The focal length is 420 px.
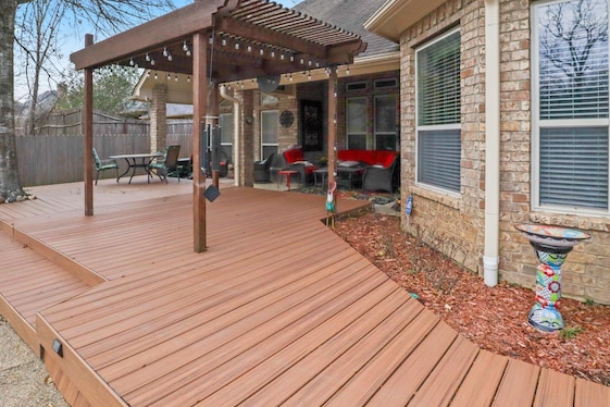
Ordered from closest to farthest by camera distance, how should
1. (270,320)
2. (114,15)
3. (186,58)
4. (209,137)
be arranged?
(270,320), (209,137), (186,58), (114,15)

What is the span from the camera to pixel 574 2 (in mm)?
3385

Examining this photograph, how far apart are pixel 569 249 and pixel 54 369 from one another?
3.34 m

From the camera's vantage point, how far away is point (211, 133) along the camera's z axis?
13.2ft

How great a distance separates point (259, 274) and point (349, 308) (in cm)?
87

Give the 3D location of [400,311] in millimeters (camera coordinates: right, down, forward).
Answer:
(666, 754, 2902)

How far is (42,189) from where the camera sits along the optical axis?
31.9 feet

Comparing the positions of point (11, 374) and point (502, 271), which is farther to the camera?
point (502, 271)

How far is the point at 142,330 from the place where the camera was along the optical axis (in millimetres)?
2459

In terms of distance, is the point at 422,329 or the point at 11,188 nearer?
the point at 422,329

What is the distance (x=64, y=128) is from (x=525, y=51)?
1796cm

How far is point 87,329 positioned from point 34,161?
1036 cm

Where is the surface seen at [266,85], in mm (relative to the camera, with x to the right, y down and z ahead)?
(-637, -1965, 6925)

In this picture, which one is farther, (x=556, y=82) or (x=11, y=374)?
(x=556, y=82)

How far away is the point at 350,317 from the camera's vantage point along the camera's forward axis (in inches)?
109

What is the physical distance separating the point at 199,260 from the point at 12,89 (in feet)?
21.9

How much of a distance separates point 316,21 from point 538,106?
7.98 ft

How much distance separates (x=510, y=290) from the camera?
358 cm

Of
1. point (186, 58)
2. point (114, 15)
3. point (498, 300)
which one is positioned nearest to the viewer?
point (498, 300)

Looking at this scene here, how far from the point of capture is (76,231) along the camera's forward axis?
494cm

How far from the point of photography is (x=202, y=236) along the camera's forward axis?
13.1 ft

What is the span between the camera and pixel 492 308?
3223mm

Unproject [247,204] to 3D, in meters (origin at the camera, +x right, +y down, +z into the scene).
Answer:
(-0.97, 0.01, 6.94)
